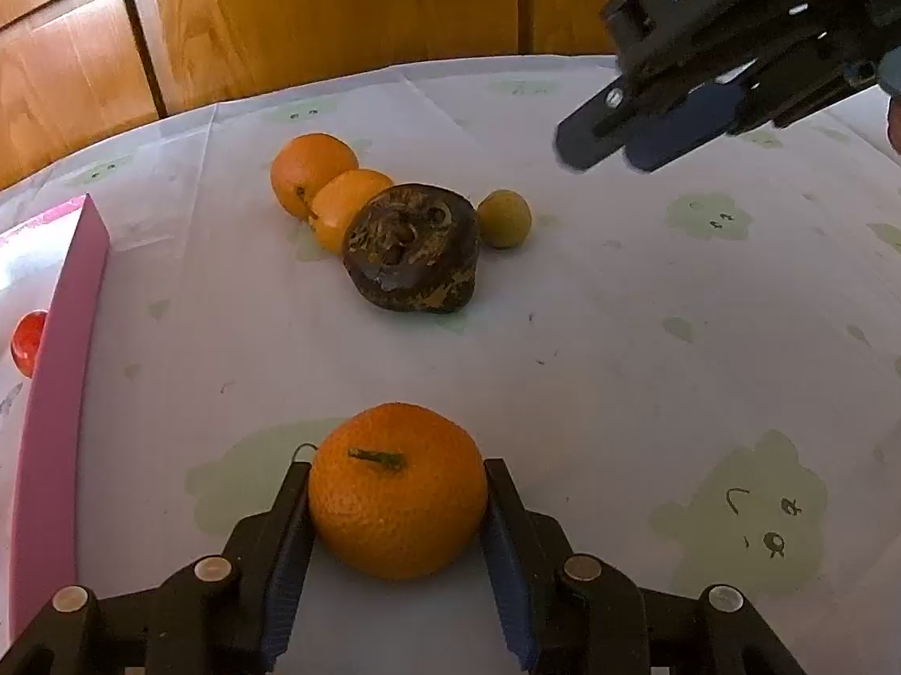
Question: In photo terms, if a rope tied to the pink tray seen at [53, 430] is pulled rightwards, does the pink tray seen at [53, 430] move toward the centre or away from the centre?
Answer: Toward the centre.

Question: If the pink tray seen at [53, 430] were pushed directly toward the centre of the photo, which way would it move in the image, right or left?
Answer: Right.

